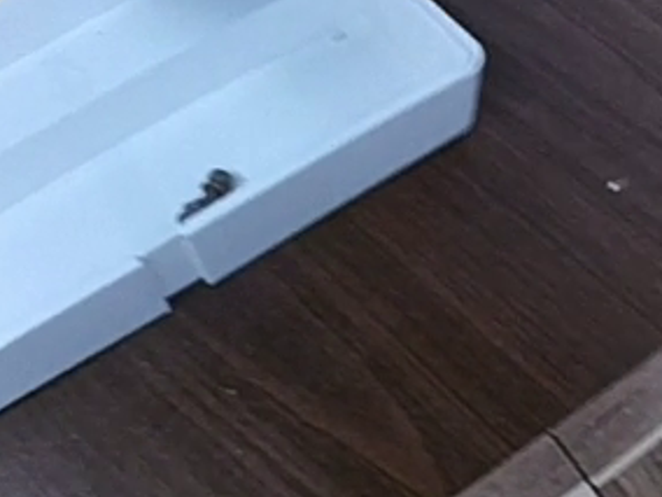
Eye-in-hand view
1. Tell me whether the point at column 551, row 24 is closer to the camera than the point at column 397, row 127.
No.
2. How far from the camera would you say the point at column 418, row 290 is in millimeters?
297 mm.
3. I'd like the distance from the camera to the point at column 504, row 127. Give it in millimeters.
329 mm.
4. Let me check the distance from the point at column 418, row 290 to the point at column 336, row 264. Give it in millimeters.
33 mm.
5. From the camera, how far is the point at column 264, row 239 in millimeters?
301 mm.
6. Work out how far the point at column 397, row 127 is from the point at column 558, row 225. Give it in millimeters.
75 mm.
